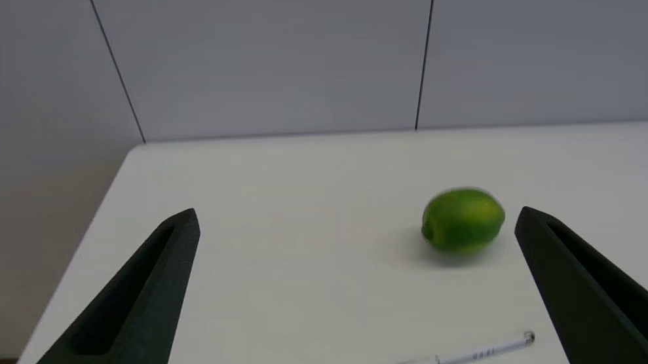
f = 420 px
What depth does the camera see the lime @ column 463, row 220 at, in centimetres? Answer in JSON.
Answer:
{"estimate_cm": 40.3}
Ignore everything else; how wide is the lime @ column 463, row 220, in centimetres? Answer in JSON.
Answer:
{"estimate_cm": 7.9}
